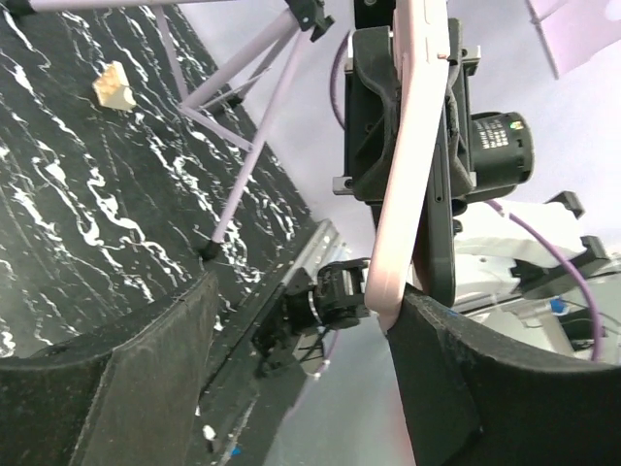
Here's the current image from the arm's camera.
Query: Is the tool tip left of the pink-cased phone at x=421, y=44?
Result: Yes
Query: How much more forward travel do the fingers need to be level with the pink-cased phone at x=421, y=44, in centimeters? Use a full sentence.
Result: In the gripper's forward direction, the gap from the tips to the pink-cased phone at x=421, y=44 measures 4.5 centimeters.
